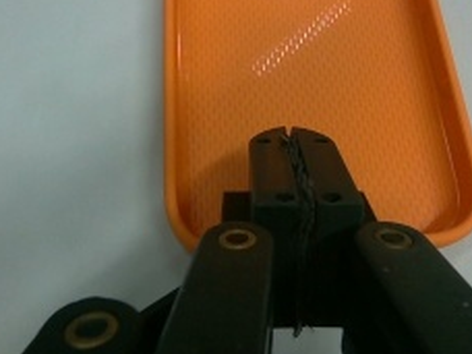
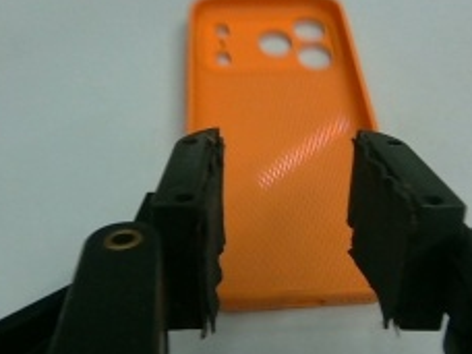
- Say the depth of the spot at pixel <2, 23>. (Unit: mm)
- 227 mm
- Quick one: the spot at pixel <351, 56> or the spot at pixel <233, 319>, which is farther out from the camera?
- the spot at pixel <351, 56>
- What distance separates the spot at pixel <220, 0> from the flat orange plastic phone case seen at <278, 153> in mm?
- 95 mm
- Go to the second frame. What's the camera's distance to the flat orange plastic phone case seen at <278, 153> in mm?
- 180 mm
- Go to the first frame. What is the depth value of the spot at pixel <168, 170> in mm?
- 105 mm
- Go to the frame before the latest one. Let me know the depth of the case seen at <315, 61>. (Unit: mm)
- 116 mm
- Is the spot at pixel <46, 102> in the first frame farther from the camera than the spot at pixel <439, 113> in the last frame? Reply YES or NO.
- NO
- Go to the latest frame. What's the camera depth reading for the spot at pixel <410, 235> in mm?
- 74 mm
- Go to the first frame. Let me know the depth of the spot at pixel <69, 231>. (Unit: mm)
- 111 mm
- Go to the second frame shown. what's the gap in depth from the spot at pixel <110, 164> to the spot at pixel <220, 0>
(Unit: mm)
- 46 mm
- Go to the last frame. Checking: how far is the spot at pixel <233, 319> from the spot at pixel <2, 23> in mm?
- 188 mm
